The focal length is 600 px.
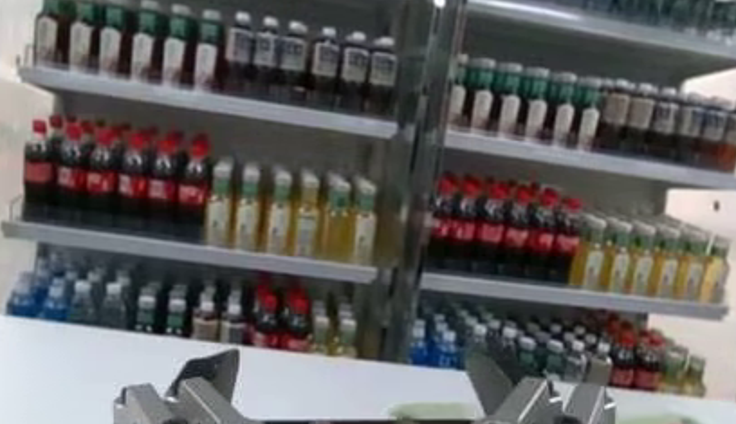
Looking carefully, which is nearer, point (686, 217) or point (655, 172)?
point (655, 172)

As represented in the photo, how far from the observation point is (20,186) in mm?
1370

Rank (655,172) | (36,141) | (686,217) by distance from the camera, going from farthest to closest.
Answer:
1. (686,217)
2. (655,172)
3. (36,141)

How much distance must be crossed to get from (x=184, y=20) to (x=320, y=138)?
0.526 meters

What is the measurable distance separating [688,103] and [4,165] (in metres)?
1.727

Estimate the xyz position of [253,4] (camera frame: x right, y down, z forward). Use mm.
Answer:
(-315, -564, 1608)

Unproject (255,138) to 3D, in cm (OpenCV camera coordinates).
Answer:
(-33.0, -21.4, 171.0)

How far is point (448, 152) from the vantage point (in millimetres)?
1795

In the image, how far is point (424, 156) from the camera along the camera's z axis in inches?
54.07

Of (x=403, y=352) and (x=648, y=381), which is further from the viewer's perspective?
(x=648, y=381)

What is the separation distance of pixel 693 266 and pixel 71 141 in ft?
5.339

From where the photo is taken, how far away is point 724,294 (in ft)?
5.572

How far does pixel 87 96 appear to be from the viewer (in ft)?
5.288

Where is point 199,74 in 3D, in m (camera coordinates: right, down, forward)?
(-0.402, -0.324, 1.385)

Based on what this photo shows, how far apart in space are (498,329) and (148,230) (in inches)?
36.84

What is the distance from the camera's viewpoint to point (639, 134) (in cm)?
163.5

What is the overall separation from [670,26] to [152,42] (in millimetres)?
1345

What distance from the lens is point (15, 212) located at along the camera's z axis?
132.8cm

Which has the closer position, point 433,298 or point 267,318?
point 267,318

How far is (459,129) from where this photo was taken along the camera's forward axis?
153.9 cm

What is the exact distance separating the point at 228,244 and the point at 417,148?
503 millimetres

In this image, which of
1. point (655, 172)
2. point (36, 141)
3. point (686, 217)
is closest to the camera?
point (36, 141)

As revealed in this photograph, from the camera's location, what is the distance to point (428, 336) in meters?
1.618
